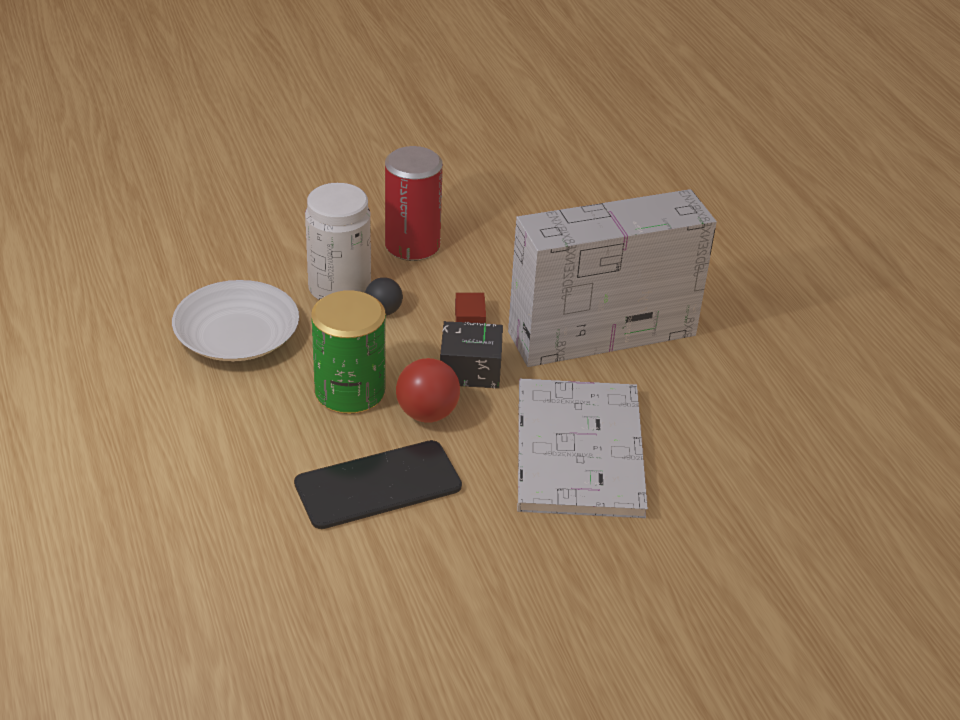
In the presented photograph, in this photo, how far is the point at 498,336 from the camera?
1.518 meters

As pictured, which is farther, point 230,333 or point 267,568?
point 230,333

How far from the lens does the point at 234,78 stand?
199.4cm

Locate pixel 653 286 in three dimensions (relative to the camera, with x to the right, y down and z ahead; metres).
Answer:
(0.186, -0.079, 1.532)

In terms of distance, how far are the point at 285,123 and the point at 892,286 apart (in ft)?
2.664

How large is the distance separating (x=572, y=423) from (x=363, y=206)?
33.2 cm

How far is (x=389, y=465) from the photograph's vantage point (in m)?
1.413

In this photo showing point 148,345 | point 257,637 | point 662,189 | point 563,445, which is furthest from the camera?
point 662,189

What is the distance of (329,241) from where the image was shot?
1554mm

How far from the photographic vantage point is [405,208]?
163.5cm

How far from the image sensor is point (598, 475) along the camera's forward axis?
55.44 inches

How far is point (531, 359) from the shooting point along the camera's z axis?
154.2 cm

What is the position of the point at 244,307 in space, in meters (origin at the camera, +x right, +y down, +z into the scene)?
(-0.263, -0.059, 1.595)

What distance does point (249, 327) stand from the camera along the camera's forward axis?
1574 millimetres

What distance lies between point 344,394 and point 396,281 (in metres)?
0.238

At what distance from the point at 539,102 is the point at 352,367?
68.9cm

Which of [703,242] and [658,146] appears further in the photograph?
[658,146]
